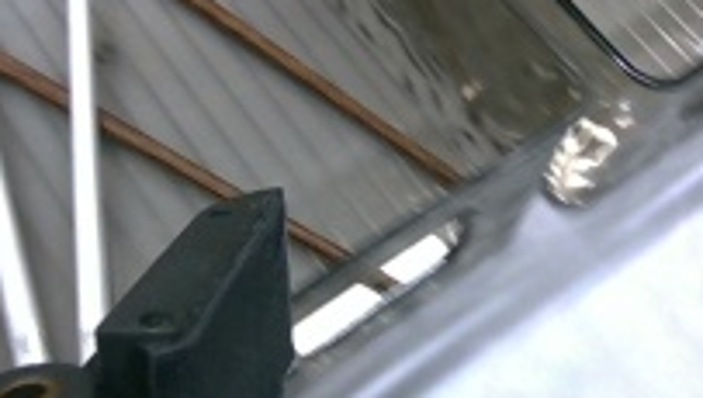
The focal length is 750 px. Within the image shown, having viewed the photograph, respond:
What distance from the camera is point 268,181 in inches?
9.40

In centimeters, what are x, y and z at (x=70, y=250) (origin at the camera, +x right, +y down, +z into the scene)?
(-7.9, 1.5, 22.8)

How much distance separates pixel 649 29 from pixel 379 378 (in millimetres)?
164

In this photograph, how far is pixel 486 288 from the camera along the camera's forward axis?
0.23 m

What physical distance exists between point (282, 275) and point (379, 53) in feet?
0.57

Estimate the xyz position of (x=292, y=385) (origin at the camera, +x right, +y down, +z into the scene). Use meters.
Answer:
(-0.015, 0.051, 0.208)

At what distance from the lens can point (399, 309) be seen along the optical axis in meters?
0.21

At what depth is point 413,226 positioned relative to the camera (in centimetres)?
15.3

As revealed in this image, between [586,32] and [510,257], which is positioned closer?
[586,32]

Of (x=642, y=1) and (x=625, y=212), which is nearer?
(x=625, y=212)

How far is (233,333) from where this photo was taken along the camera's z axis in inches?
3.15

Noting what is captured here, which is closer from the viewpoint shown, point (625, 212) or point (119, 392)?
point (119, 392)

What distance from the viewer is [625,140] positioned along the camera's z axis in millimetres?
197

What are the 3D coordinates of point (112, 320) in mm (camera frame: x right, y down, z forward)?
(-22, 11, 73)

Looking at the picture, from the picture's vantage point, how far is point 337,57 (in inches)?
10.20

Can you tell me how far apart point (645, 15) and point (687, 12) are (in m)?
0.02

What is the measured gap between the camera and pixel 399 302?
20.8 centimetres

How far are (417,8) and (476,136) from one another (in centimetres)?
4.9

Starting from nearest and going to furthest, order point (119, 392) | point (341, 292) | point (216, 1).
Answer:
1. point (119, 392)
2. point (341, 292)
3. point (216, 1)

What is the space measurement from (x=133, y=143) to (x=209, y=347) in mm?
178

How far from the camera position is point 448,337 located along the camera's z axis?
22.1cm

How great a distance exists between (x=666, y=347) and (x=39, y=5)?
0.762ft

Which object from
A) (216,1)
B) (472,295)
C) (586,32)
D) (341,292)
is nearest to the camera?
(341,292)
